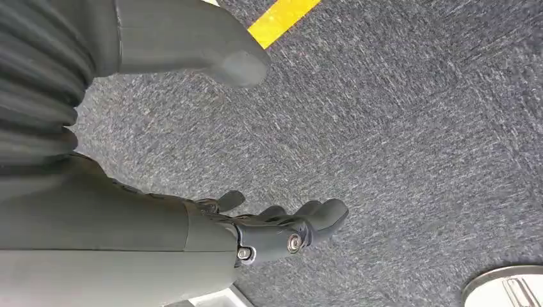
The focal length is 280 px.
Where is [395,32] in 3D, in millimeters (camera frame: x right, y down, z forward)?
(227, -227, 506)

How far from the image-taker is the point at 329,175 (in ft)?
2.232

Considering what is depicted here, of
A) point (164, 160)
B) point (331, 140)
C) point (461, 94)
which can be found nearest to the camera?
point (461, 94)

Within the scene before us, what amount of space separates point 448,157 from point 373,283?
16.70 inches

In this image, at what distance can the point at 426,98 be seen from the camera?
0.542 m

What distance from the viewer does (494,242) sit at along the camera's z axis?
636 millimetres

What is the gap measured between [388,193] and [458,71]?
11.66 inches

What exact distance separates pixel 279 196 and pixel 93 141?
0.602 m

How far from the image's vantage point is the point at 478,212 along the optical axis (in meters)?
0.617

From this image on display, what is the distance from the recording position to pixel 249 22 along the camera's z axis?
1.871 ft

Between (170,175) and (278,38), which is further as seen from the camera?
(170,175)

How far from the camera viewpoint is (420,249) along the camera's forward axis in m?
0.698

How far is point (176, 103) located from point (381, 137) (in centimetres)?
50.4

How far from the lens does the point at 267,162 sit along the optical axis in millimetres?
713

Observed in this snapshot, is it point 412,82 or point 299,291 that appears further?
point 299,291

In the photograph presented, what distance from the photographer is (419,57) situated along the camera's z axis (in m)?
0.515

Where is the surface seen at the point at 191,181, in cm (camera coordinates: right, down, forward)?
(-23.9, 7.6, 81.8)

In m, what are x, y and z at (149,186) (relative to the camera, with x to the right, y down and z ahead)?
(-0.390, 0.099, 0.880)

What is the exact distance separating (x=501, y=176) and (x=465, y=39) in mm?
296

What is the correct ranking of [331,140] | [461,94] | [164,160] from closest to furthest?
[461,94] → [331,140] → [164,160]

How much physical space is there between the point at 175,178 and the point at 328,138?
0.474 metres

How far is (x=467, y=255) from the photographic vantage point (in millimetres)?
669

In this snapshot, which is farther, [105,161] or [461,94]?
[105,161]
